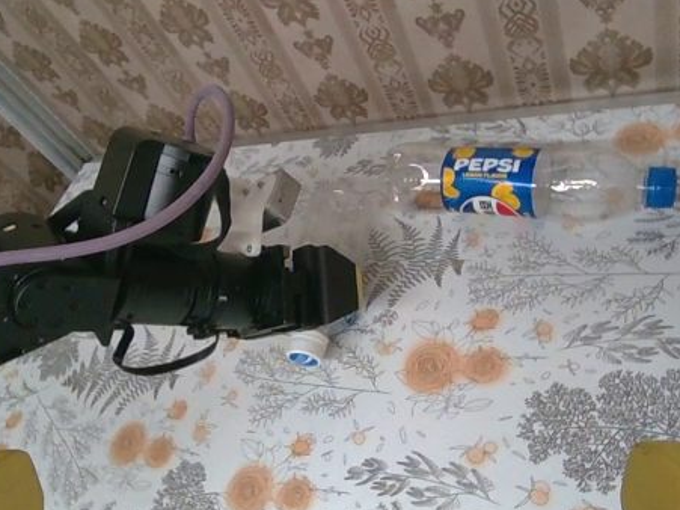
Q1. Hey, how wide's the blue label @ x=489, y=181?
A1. The blue label @ x=489, y=181: about 7 centimetres.

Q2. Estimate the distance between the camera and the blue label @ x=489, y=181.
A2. Somewhere near 47 centimetres.

